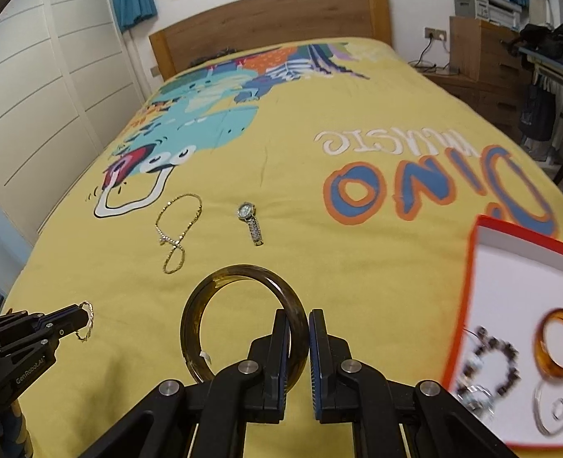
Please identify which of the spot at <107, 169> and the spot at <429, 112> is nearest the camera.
spot at <429, 112>

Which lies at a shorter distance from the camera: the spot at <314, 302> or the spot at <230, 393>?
spot at <230, 393>

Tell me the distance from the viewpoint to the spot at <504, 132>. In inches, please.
44.5

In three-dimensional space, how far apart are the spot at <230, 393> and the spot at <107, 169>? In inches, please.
33.2

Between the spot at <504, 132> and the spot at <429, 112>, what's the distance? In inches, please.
53.8

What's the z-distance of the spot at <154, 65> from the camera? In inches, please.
58.4

